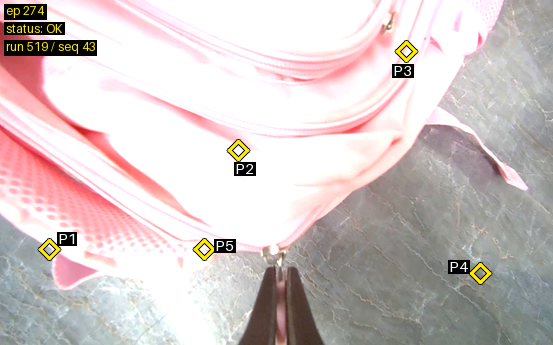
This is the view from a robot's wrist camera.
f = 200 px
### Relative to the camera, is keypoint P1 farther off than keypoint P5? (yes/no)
Yes.

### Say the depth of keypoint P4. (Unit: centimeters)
Approx. 16.5 centimetres.

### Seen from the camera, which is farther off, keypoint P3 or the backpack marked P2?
Keypoint P3.

